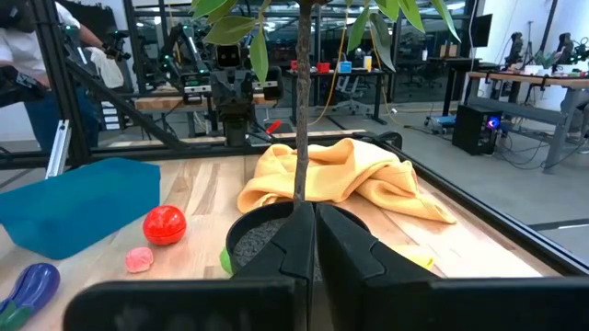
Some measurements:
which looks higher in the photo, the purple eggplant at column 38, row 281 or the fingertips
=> The fingertips.
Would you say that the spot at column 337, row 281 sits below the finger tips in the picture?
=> Yes.
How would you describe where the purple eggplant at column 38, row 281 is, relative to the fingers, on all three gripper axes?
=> Left 0.267 meters; down 0.160 meters; forward 0.143 meters.
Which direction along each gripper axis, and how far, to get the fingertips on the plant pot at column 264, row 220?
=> Left 0.038 meters; down 0.100 meters; forward 0.164 meters.
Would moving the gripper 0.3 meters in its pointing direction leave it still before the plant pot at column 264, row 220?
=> No.
